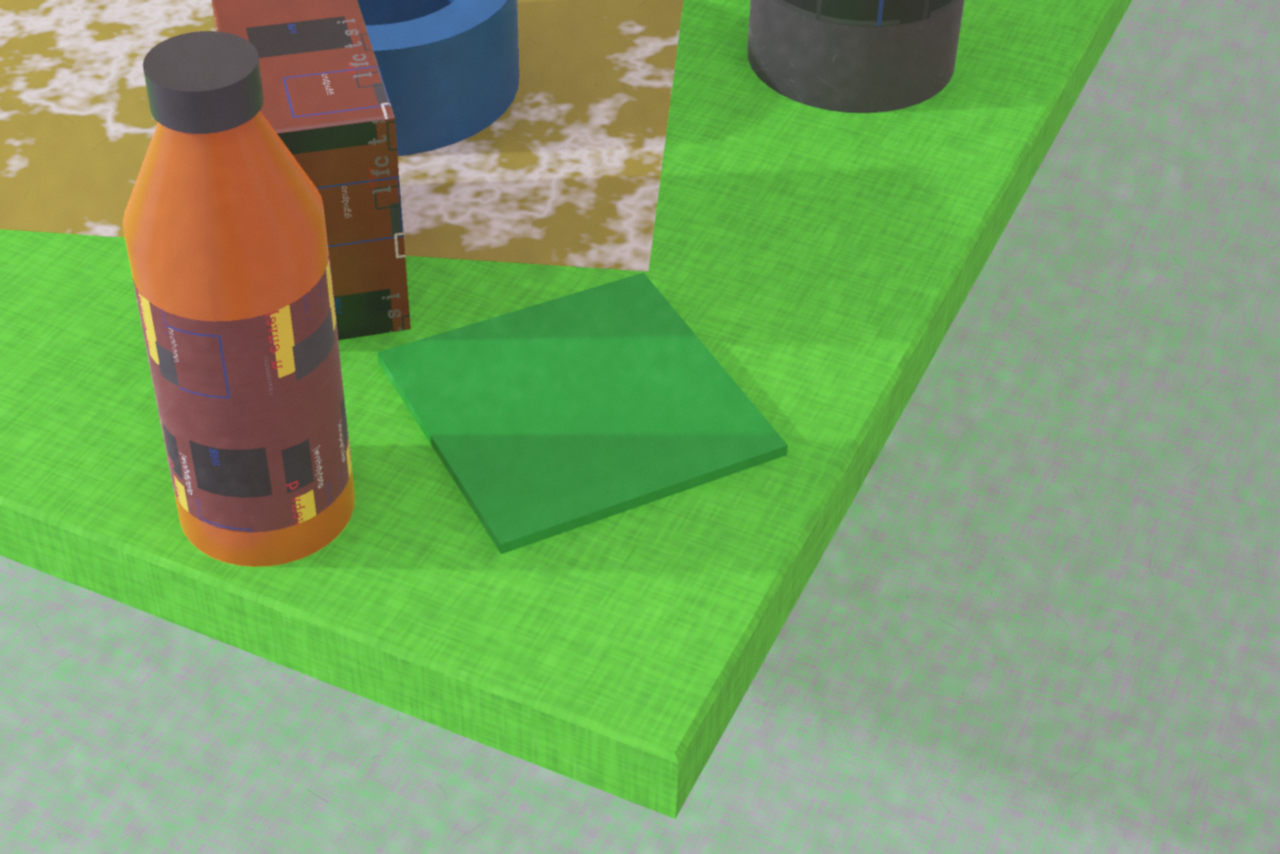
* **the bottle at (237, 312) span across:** 5.4 centimeters
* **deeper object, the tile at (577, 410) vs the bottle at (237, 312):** The tile
